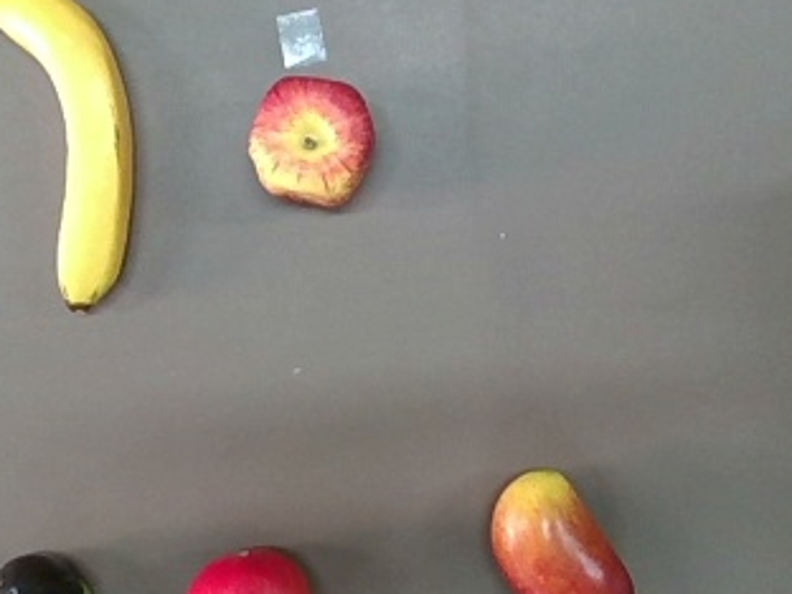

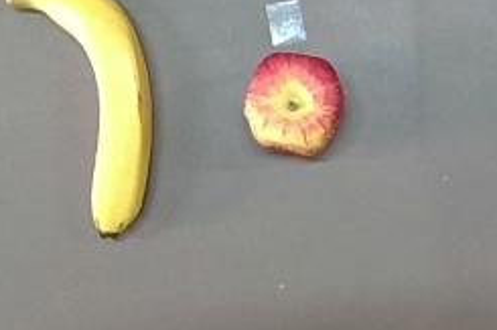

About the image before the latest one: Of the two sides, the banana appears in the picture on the left.
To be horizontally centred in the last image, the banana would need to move right.
